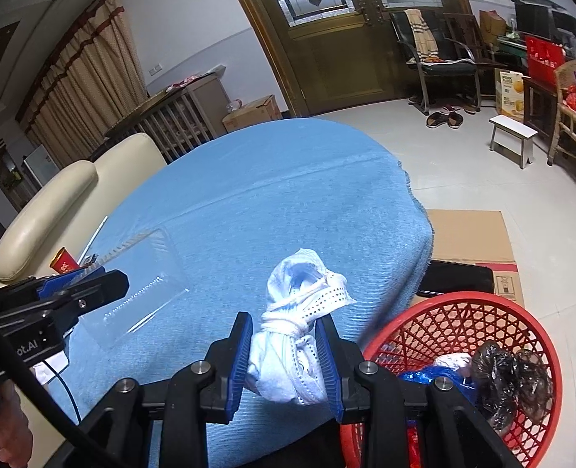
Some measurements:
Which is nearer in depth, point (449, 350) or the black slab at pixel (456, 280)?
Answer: Point (449, 350)
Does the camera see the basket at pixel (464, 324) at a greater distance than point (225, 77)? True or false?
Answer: False
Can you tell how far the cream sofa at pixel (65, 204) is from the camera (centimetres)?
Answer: 57.3 centimetres
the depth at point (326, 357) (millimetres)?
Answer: 92 millimetres
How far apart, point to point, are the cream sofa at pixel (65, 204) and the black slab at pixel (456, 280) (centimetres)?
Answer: 101.8 centimetres
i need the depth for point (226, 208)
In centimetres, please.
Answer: 41.9 centimetres
